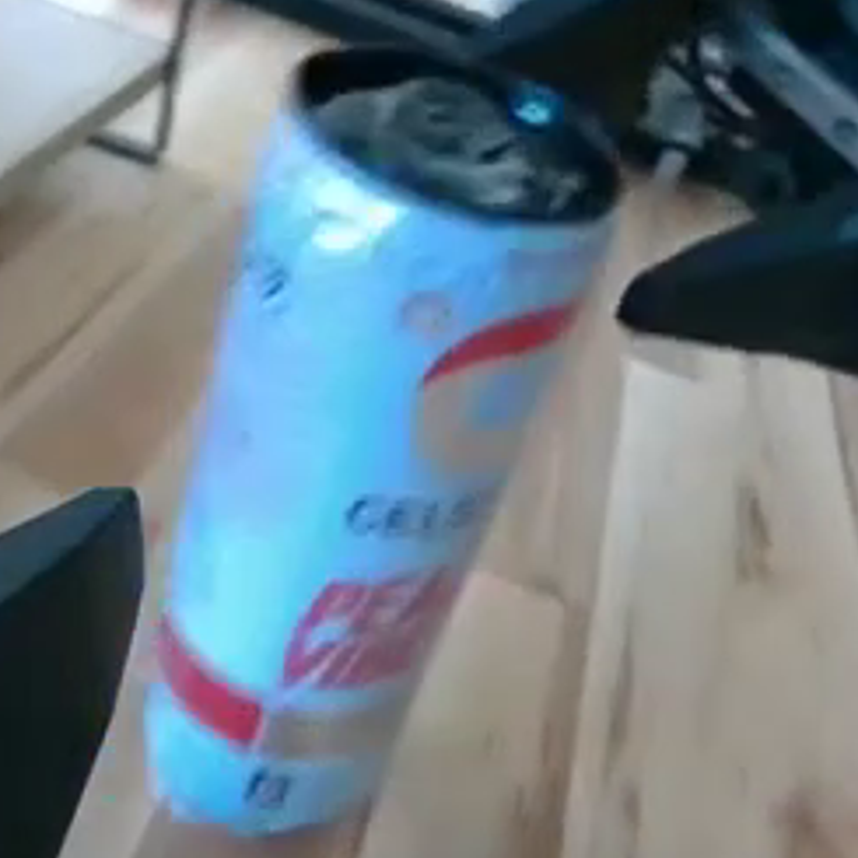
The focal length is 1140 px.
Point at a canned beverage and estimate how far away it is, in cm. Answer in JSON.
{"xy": [432, 211], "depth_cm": 15.6}
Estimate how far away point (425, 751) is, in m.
0.272
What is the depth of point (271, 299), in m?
0.170
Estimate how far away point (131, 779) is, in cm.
24.3
